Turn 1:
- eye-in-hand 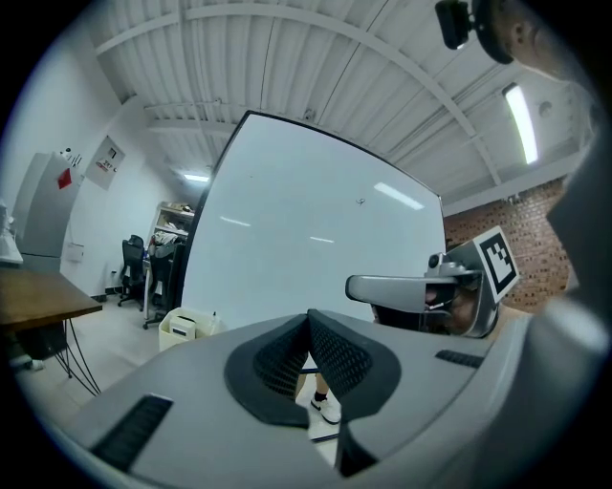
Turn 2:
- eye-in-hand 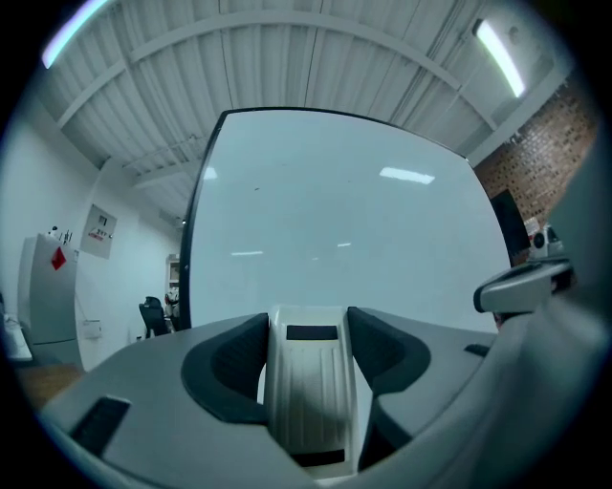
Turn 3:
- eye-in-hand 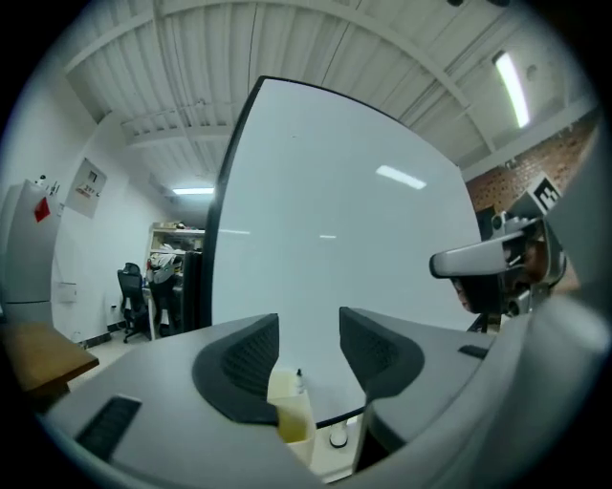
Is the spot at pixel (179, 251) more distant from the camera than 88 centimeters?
yep
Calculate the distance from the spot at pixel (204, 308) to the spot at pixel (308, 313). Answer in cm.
I get 13.8 centimeters.
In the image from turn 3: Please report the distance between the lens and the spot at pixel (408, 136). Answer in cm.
40.9 centimeters from the camera.
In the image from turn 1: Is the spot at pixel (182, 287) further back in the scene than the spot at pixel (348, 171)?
nope
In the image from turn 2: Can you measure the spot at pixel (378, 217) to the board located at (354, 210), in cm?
roughly 4.5 centimeters
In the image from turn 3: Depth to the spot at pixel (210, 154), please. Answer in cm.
167.3 centimeters.
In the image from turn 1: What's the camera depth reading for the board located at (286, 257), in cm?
The depth is 38.0 centimeters.
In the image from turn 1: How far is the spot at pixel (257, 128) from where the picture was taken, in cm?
41.7 centimeters from the camera.
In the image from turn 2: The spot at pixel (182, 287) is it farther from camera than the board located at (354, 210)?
nope
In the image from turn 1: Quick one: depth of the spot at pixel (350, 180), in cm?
Roughly 49.0 centimeters from the viewpoint.
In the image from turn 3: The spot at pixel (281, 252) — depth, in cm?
The spot at pixel (281, 252) sits about 19.7 centimeters away.
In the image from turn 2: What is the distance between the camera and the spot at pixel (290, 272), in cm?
Maybe 18.4 centimeters.
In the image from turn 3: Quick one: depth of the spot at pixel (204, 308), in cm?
15.1 centimeters or so.
